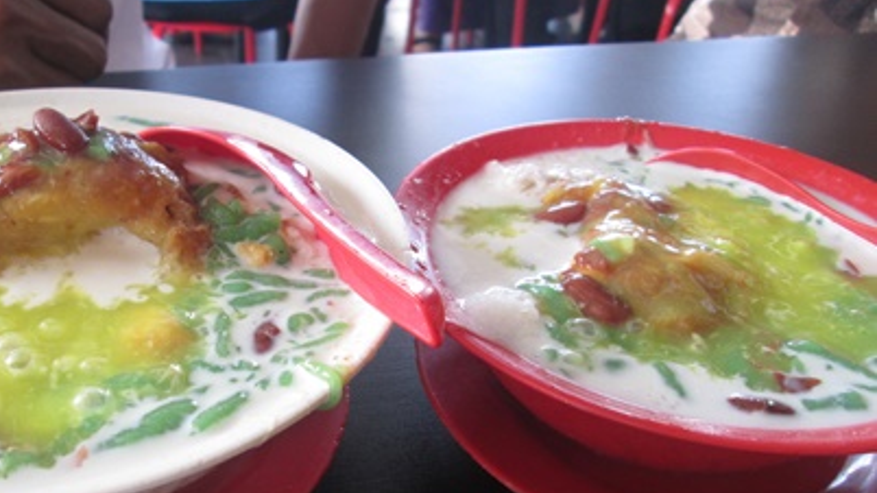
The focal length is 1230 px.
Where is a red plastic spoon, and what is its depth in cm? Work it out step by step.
Position in the image: (332, 230)
Edge pixels: (164, 125), (443, 326)
Apparent span = √((443 − 164)² + (326 − 125)²) = 344 px
True span ≈ 9.0 cm
Distance from the camera = focal length × true span / apparent span = 1230 × 9.0 / 344 = 32.2 cm
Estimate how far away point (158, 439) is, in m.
0.291
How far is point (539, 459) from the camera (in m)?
0.338
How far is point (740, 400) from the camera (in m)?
0.318
